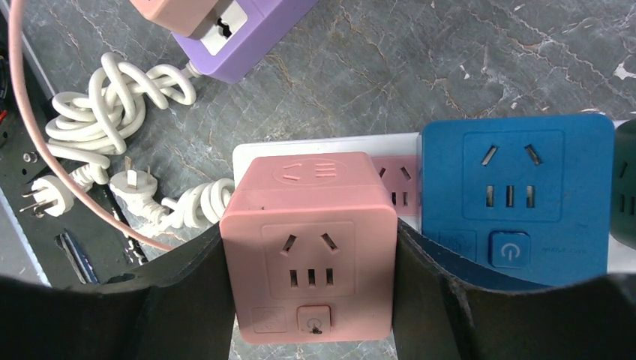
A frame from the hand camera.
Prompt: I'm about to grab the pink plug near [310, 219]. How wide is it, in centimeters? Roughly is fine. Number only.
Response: 6

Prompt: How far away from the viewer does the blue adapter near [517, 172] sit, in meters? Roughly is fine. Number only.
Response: 0.11

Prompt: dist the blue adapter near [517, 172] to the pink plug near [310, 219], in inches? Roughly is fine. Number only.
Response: 3

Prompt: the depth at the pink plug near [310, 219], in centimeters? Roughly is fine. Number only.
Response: 11

